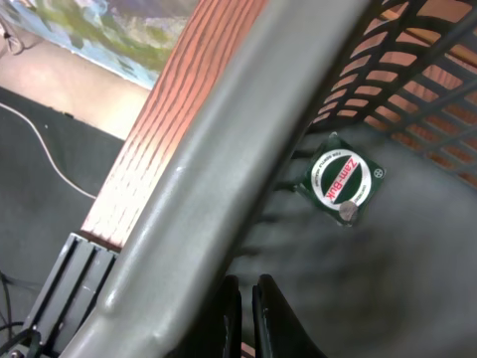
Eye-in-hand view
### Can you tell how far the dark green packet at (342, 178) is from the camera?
31 cm

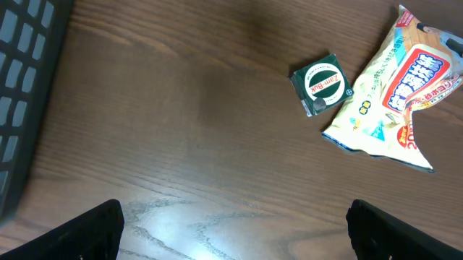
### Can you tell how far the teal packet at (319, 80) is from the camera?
30 cm

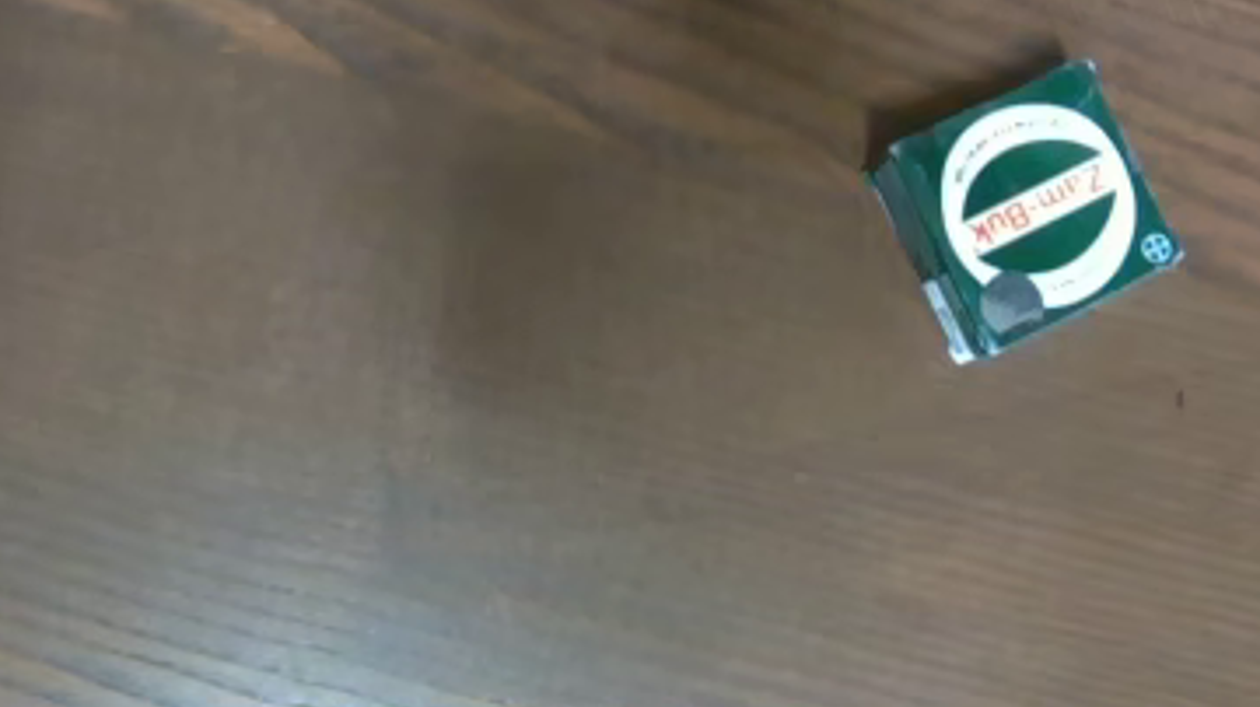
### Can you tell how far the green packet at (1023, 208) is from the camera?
31 cm

